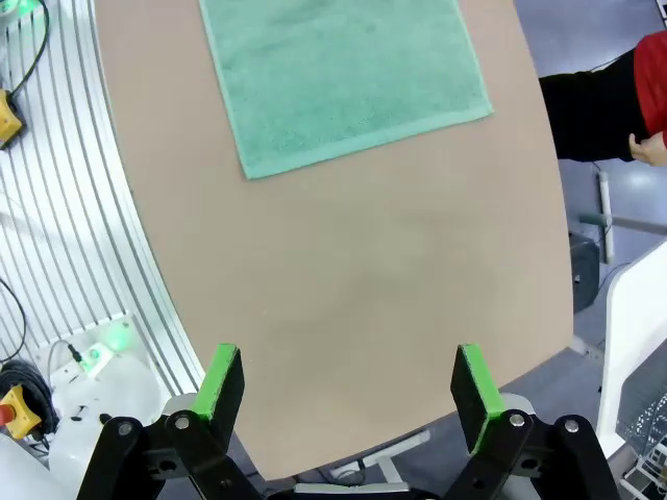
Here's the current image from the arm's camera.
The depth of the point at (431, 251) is 49.8 centimetres.
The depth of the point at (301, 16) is 40.0 centimetres.
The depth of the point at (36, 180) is 47.8 centimetres.
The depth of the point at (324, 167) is 44.6 centimetres.
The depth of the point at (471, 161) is 48.7 centimetres.
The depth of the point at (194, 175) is 41.3 centimetres.
